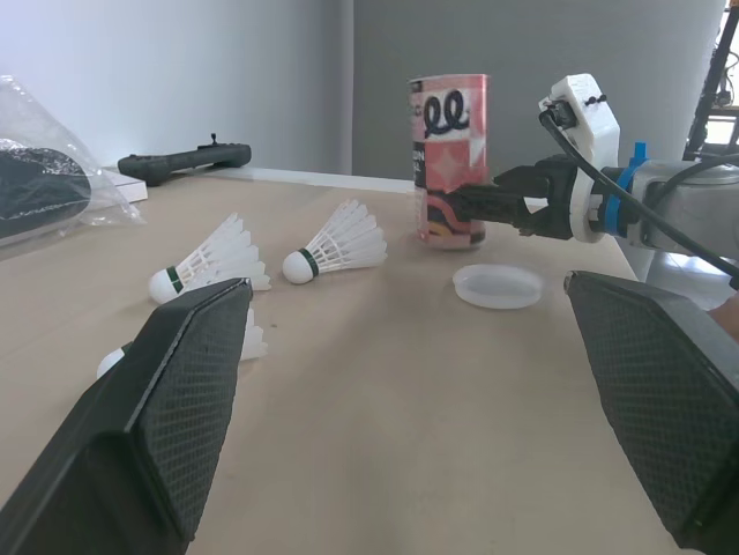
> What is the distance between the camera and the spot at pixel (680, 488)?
0.063m or so.
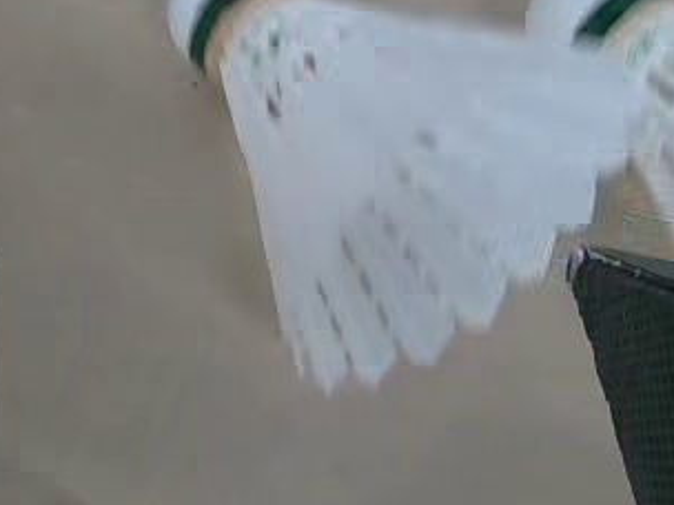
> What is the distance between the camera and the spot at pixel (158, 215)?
0.150m or so.
